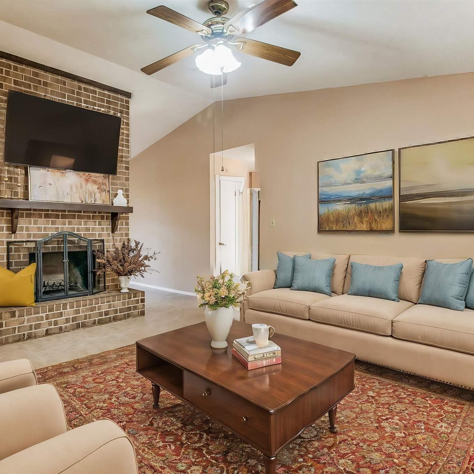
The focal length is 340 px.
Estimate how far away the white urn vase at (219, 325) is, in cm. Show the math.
Endpoints: (219, 307), (219, 348)
True span ≈ 25.4 cm
Span in pixels = 348 - 307 = 41 px
Distance from the camera = focal length * true span / span in pixels = 340 * 25.4 / 41 = 210.6 cm
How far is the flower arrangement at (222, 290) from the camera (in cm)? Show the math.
Endpoints: (195, 287), (249, 287)
True span ≈ 32.6 cm
Span in pixels = 249 - 195 = 54 px
Distance from the camera = focal length * true span / span in pixels = 340 * 32.6 / 54 = 205.3 cm
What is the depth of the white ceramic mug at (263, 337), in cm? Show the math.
Endpoints: (260, 323), (260, 347)
True span ≈ 13.5 cm
Span in pixels = 347 - 323 = 24 px
Distance from the camera = focal length * true span / span in pixels = 340 * 13.5 / 24 = 191.2 cm
